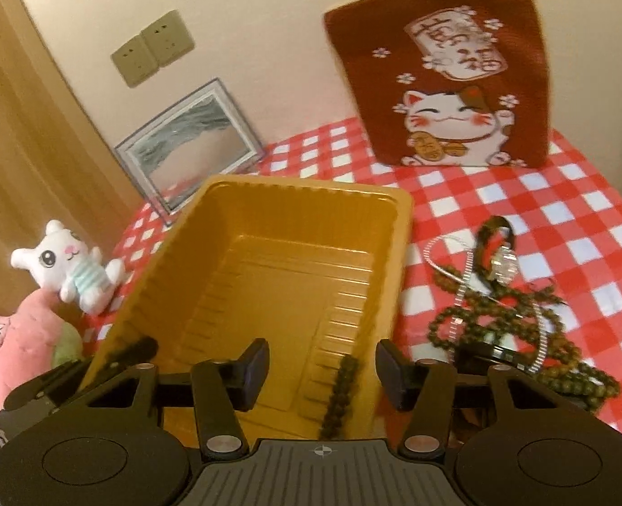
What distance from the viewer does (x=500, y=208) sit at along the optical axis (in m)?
0.308

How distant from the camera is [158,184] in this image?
533 mm

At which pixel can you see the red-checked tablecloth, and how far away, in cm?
(594, 233), 23.5 cm

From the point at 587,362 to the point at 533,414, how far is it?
0.647ft

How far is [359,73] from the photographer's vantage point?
354 mm

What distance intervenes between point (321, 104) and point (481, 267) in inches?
17.90

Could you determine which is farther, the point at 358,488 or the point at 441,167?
the point at 441,167

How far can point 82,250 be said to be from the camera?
45.7cm

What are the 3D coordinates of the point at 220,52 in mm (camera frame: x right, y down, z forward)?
(-166, -364, 519)

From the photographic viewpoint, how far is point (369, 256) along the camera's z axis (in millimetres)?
333

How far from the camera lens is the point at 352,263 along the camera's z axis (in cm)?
33.3

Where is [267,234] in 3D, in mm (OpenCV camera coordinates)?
(-47, -20, 370)

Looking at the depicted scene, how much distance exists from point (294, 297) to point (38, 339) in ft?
1.106

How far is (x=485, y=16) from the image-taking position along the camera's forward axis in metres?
0.231

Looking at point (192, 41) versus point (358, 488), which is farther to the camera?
point (192, 41)

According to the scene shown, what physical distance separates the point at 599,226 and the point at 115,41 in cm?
81.0

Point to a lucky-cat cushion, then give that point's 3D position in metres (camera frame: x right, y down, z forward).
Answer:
[445, 66], at (0.141, -0.200, 0.299)

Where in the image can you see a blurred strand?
(340, 396)

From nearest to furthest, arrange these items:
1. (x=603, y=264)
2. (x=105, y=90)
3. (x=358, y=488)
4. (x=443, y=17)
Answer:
(x=358, y=488) < (x=603, y=264) < (x=443, y=17) < (x=105, y=90)

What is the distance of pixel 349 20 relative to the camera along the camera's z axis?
29.9 cm
